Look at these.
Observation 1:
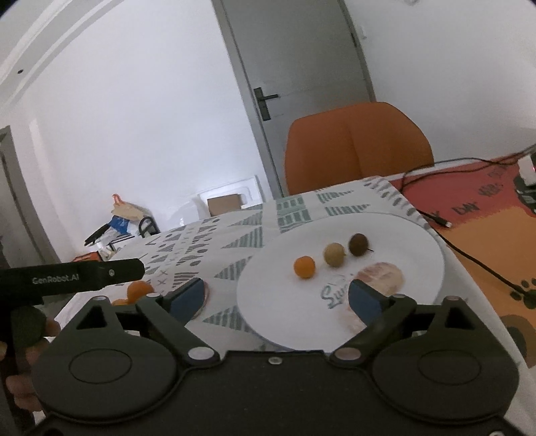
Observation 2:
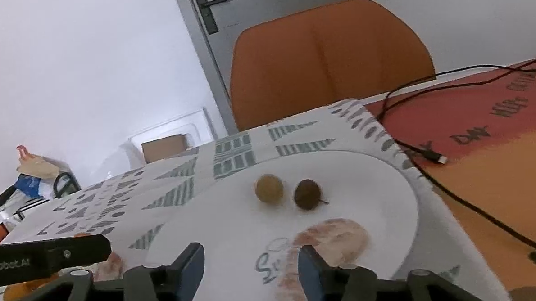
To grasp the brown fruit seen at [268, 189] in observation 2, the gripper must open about 2.6 centimeters.
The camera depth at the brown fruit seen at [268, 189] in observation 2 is 30.0 centimeters.
